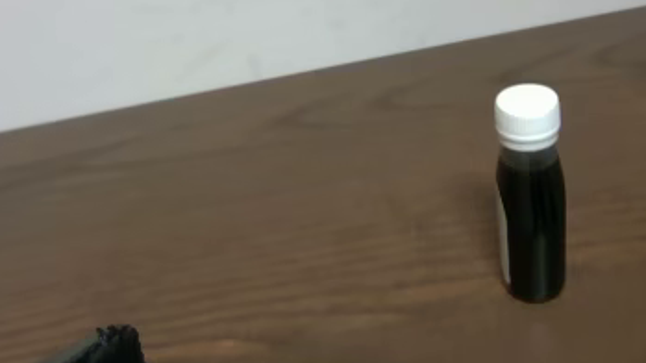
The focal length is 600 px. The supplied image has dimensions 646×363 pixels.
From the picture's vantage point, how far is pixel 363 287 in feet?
1.158

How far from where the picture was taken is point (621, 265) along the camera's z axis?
317 millimetres

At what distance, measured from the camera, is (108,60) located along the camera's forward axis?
61.5 cm

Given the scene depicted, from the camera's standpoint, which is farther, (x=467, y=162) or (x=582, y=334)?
(x=467, y=162)

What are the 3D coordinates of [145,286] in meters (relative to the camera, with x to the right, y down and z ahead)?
(-0.108, 0.064, 0.400)

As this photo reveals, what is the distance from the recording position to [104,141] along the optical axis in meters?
0.585

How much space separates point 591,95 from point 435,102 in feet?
0.429

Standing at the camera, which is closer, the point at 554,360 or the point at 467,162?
the point at 554,360

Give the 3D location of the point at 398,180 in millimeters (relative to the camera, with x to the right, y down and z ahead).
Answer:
(55, -1, 431)

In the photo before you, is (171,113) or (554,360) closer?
(554,360)

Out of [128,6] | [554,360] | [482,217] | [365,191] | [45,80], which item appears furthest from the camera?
[45,80]

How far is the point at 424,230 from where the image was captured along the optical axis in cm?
37.9

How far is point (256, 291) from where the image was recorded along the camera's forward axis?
1.222 feet

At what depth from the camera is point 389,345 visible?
31.5cm

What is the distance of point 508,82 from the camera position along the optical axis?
0.513 metres

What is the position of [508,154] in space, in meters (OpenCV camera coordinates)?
(0.087, -0.012, 0.274)

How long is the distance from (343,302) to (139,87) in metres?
0.379

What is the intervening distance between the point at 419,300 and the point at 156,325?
0.152m

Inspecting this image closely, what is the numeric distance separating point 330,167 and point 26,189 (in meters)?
0.259

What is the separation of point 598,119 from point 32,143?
51.5 centimetres

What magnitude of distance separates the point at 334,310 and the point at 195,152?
0.784ft

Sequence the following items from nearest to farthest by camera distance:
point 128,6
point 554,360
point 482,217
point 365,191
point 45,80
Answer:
1. point 554,360
2. point 482,217
3. point 365,191
4. point 128,6
5. point 45,80

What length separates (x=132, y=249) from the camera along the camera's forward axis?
435 millimetres
